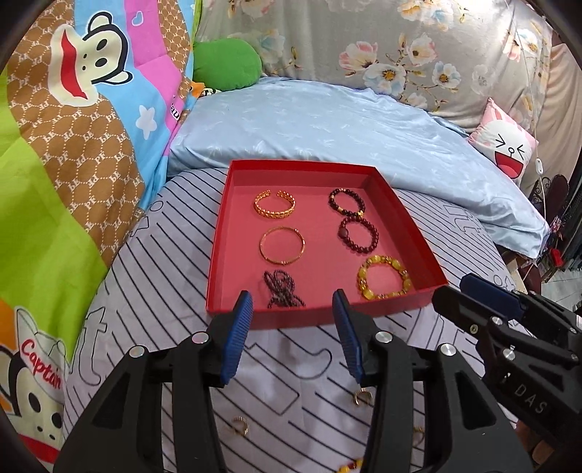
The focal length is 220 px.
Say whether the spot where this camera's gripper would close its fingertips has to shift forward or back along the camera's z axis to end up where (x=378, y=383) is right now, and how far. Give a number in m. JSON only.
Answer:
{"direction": "back", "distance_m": 0.073}

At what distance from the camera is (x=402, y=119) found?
0.729 m

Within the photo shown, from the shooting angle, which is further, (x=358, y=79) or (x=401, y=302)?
(x=358, y=79)

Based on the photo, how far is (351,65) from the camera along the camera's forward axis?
0.810 meters

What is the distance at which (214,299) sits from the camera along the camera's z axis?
18.9 centimetres

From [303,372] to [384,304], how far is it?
0.321ft

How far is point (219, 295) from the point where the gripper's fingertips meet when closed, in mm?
109

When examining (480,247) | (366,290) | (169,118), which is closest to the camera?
(366,290)

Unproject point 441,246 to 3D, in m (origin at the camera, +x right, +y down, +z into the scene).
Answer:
(0.243, 0.016, 0.303)

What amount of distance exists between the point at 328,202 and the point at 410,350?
0.292 meters

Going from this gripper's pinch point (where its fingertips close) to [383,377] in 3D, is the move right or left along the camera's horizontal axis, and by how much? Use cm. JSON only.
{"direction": "right", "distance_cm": 3.0}

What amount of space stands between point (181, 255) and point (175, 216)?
0.251 ft

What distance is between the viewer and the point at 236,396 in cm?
15.4

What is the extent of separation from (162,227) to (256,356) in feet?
0.698

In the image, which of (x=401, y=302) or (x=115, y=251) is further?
(x=115, y=251)

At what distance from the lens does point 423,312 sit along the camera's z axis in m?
0.223

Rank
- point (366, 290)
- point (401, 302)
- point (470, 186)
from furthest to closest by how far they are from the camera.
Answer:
point (470, 186), point (366, 290), point (401, 302)

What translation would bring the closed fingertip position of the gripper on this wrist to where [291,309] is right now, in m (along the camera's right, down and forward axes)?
(0.000, 0.022, 0.038)

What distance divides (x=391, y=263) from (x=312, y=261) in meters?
0.105

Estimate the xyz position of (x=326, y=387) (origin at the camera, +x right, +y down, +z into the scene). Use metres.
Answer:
(0.032, 0.136, 0.167)

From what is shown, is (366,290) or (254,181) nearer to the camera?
(366,290)

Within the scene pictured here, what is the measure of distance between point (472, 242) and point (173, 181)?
567 mm

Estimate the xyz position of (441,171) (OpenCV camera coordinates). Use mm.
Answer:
(370, -161, 444)

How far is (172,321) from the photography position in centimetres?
19.2

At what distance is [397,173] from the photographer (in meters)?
0.391

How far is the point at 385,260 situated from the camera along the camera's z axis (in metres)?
0.269

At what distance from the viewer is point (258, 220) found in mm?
301
